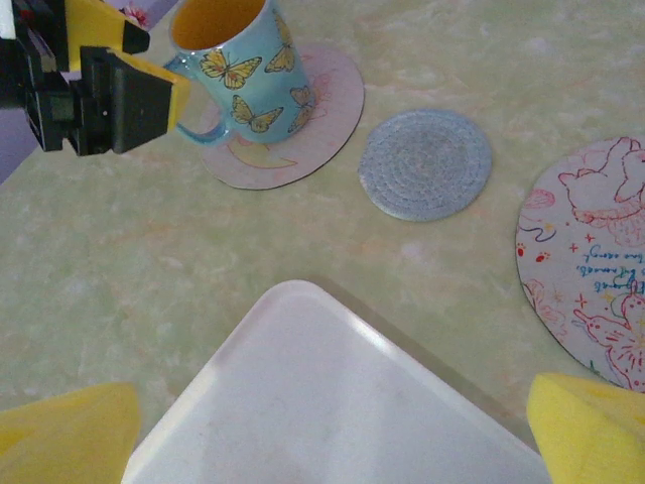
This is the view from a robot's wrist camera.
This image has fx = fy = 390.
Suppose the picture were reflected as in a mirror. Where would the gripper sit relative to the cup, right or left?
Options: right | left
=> left
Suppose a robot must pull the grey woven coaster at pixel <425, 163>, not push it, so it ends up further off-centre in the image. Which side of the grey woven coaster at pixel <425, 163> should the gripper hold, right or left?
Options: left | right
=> right
